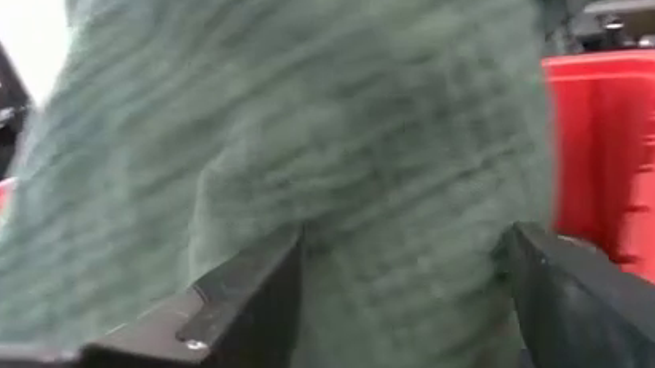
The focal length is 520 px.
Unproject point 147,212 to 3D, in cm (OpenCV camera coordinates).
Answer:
(-4.0, 0.6, 11.5)

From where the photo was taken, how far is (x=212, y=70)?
0.108 meters

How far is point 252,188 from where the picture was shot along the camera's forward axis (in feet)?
0.341

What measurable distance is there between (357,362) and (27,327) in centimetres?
7.9

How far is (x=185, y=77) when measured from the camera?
0.363 feet

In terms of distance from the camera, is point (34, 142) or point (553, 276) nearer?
point (553, 276)

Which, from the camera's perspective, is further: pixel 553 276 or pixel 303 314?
pixel 303 314

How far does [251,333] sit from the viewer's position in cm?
7.1

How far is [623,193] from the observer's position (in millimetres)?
336

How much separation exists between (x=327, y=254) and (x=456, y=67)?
4.6 centimetres

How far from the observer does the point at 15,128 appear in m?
2.811

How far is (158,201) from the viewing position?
0.114 meters

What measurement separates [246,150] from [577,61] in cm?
30.2

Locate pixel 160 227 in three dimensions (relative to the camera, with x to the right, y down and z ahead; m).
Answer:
(-0.037, 0.009, 0.115)

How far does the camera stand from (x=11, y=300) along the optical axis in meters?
0.128

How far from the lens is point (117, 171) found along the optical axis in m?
0.118

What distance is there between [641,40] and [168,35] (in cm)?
95.0

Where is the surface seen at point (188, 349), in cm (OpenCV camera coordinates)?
(-1.6, 1.9, 5.9)

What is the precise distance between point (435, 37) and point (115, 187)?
77 millimetres

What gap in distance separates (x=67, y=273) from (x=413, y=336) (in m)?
0.080
